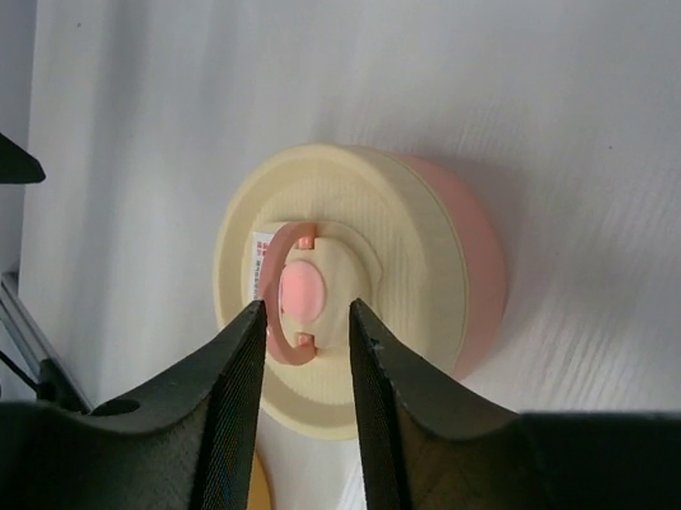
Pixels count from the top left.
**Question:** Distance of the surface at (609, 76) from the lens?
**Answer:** 17.8 centimetres

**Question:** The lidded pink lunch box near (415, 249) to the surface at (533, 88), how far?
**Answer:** 8.7 centimetres

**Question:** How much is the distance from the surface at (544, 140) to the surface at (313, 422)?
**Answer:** 14.3 centimetres

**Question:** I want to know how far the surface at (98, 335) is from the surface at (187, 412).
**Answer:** 47.9 centimetres

